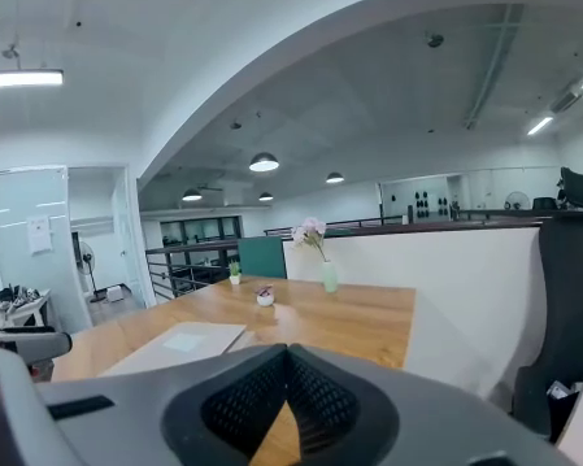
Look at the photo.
Between the folder at pixel column 183, row 340 and point column 430, row 325, the distance is 0.822 meters.
A straight line from point column 226, row 321 to point column 195, row 104 would be 1.814 meters long.
The z-distance from the camera to the folder at pixel column 183, row 340 is 0.365 meters.
Of point column 430, row 325 and point column 143, row 146, the one farther from the camera is point column 143, row 146.
